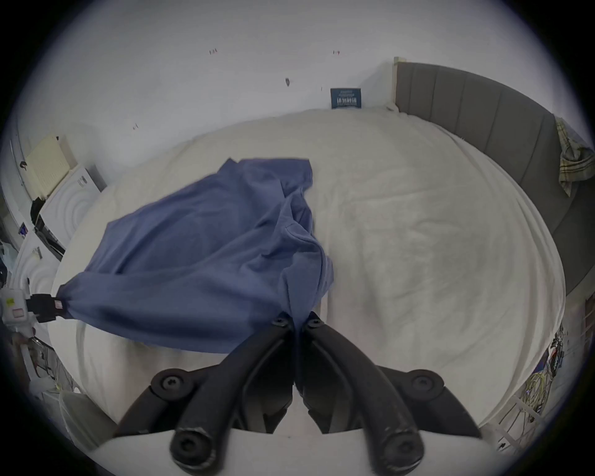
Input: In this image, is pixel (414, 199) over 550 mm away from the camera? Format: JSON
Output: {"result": false}
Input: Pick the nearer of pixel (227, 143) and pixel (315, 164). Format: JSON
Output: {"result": "pixel (315, 164)"}
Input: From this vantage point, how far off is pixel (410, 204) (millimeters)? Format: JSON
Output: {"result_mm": 247}
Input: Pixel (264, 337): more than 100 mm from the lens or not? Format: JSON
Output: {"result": false}
